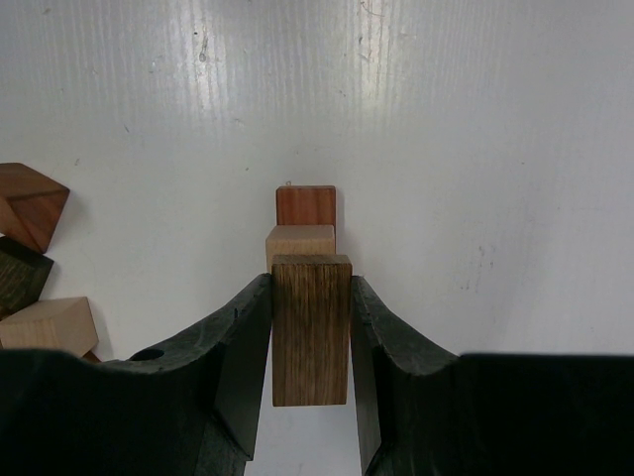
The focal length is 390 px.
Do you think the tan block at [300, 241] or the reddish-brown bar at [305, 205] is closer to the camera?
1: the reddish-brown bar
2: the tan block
2: the tan block

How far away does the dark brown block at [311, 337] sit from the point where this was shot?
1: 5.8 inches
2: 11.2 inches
1: 5.8 inches

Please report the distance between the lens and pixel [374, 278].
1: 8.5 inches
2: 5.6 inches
1: 8.5 inches

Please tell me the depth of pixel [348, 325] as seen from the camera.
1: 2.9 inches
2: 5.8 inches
2: 5.8 inches

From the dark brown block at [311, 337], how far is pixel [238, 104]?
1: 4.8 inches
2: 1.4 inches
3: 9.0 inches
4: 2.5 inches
1: 4.8 inches

